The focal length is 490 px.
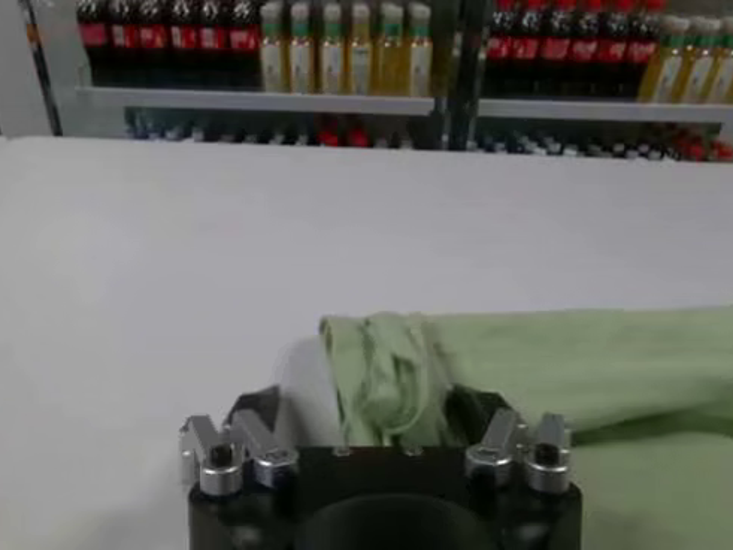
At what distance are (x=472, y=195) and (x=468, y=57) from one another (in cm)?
77.1

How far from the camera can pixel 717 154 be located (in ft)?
4.523

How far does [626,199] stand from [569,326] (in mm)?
259

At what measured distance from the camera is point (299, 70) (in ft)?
3.942

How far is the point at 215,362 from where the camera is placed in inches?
10.31

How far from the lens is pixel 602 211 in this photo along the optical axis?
1.536ft

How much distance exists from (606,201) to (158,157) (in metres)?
0.467

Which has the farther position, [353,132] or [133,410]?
[353,132]

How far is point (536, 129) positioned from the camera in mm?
1509

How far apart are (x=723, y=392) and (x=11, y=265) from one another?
0.452 m

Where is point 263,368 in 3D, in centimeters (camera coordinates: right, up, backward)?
(-5.6, -5.0, -26.1)

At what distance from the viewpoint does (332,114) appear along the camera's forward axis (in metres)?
1.437

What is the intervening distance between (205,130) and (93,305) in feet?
3.966

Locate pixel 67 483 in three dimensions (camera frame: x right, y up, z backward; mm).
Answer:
(-124, -86, -195)

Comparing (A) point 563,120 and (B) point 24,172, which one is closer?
(B) point 24,172

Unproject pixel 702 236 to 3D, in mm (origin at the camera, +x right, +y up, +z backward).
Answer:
(288, 33, -434)

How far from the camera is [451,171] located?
53.6cm

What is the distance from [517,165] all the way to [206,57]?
920mm

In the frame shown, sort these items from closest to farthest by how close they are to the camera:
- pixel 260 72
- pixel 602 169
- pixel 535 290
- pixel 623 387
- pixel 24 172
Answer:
pixel 623 387 → pixel 535 290 → pixel 24 172 → pixel 602 169 → pixel 260 72

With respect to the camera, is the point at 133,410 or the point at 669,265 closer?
the point at 133,410

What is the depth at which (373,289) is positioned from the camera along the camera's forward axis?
33.4 cm

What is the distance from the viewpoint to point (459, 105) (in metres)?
1.173

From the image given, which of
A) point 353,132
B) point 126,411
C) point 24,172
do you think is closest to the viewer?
point 126,411
